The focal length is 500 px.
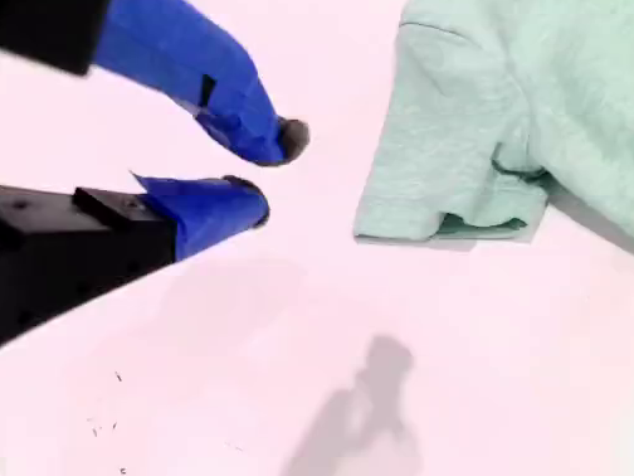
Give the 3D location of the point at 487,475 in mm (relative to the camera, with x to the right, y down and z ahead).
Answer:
(45, 63, 132)

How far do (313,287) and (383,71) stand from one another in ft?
0.285

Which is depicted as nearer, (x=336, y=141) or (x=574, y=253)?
(x=574, y=253)

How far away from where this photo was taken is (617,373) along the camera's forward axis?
0.398 ft

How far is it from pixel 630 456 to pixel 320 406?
89 mm

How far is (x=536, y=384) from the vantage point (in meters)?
0.131

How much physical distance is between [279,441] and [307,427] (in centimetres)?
1.3

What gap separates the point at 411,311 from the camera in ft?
0.522

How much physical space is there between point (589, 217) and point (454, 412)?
6.5 cm

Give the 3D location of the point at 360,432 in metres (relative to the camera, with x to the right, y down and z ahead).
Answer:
(0.014, 0.062, 0.158)

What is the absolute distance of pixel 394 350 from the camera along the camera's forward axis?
15.9cm

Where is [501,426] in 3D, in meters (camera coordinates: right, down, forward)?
(0.049, 0.050, 0.134)

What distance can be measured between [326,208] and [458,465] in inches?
3.89

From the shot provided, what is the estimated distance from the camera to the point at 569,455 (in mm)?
123

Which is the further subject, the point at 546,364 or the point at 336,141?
the point at 336,141

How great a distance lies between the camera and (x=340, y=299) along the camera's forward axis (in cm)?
17.7

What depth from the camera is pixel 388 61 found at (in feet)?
0.630

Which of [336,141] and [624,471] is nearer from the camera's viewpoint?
[624,471]

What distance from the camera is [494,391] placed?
0.449ft

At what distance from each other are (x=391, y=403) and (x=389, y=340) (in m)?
0.019

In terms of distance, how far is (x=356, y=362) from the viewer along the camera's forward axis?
16.6cm
